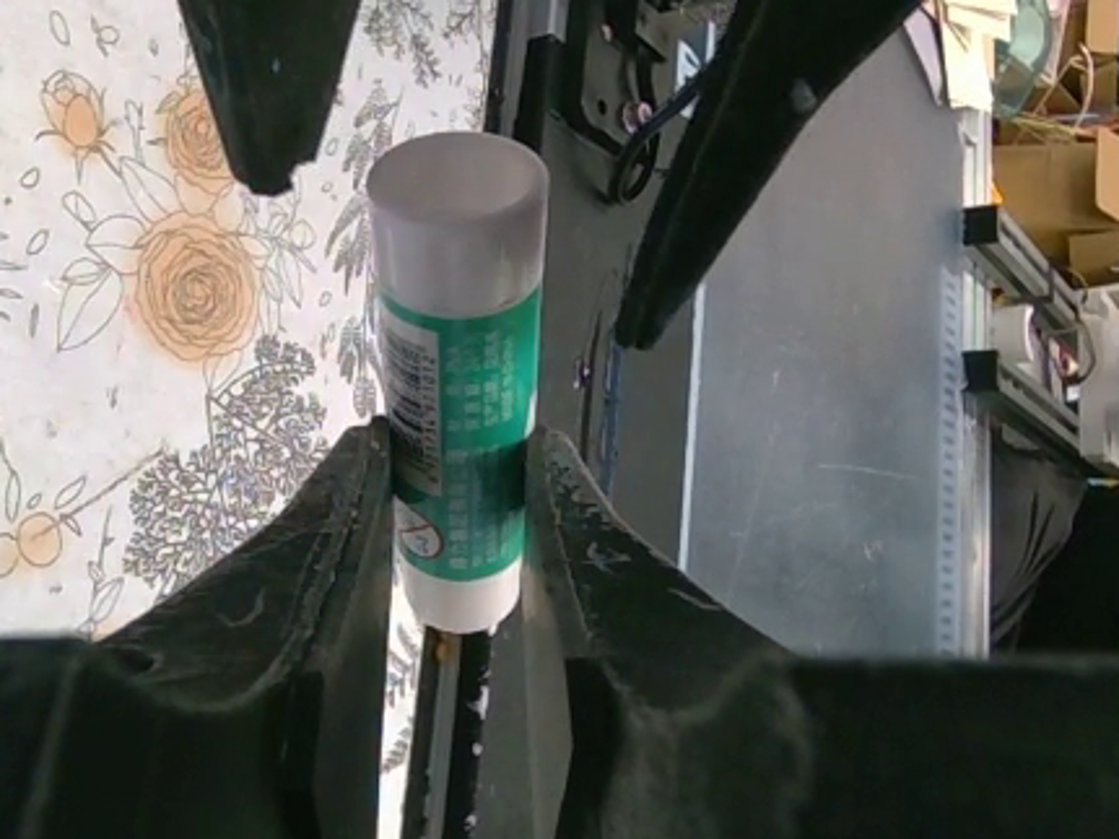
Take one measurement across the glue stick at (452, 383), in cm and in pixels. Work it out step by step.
Real size ~ 1.8 cm
Edges: (382, 383), (536, 383)
Size in pixels = 536 - 382 = 154 px
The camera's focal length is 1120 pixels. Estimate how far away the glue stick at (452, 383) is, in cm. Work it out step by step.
Depth = focal length * real size / size in pixels = 1120 * 1.8 / 154 = 13.1 cm
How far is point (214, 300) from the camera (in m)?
0.31
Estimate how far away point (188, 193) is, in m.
0.30
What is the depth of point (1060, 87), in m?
3.27
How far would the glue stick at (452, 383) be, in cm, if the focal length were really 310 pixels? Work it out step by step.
Depth = focal length * real size / size in pixels = 310 * 1.8 / 154 = 3.6 cm
